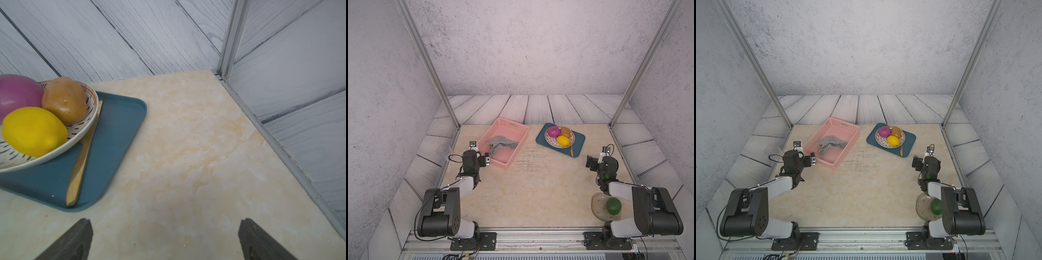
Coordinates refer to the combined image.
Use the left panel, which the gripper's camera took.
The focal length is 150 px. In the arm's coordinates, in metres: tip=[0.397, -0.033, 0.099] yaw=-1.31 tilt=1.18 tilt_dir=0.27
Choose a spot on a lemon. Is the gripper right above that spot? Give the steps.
Lemon: at (32, 131)
Going straight down, the gripper lands at: (171, 241)
Gap right in the image ≈ -0.176 m
Gap up in the image ≈ 0.097 m
Image right, in the arm's axes = (cos(yaw), sin(yaw)) = (cos(-1.31), sin(-1.31)) = (0.258, -0.966)
Image up, in the arm's axes = (-sin(yaw), cos(yaw)) = (0.966, 0.258)
Move = gap right * image right + gap up * image up = -0.176 * (0.258, -0.966) + 0.097 * (0.966, 0.258) = (0.048, 0.195) m
New position = tip + move = (0.397, -0.033) + (0.048, 0.195) = (0.445, 0.162) m
Length of the move = sqrt(0.048^2 + 0.195^2) = 0.201 m
Lined up (within 0.02 m)? 0.201 >= 0.02, so no
